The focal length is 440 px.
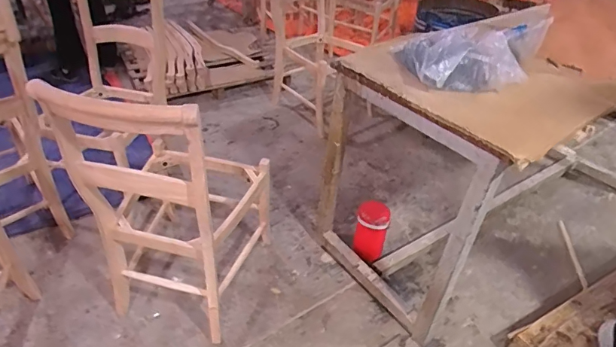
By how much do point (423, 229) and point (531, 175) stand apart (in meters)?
0.72

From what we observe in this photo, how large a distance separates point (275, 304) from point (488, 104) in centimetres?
96.3

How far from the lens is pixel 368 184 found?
7.088 feet

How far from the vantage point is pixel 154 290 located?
1.57 metres

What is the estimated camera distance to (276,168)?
218.5cm

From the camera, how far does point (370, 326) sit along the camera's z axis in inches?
60.63

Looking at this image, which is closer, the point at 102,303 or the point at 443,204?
the point at 102,303

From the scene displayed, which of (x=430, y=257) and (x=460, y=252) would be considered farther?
(x=430, y=257)

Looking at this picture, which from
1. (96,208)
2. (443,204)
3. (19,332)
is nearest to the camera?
(96,208)

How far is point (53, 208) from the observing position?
167.4cm

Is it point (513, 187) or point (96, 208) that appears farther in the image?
point (513, 187)

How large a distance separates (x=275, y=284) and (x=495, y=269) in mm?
845

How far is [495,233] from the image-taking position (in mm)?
1931

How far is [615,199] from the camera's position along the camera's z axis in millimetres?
2189

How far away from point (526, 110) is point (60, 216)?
162.7 centimetres

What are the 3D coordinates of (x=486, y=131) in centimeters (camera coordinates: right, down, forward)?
(43.3, -10.3, 110.8)

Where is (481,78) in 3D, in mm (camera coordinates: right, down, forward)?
(487, -268, 1280)

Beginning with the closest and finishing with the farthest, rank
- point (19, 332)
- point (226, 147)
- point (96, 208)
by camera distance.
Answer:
point (96, 208), point (19, 332), point (226, 147)

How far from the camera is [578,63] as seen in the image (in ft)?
4.71

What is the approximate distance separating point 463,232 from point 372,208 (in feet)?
1.56

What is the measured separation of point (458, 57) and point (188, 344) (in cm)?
120.9

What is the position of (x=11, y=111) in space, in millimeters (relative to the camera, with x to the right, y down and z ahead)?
(-961, -202, 1377)

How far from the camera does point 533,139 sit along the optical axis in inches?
43.69
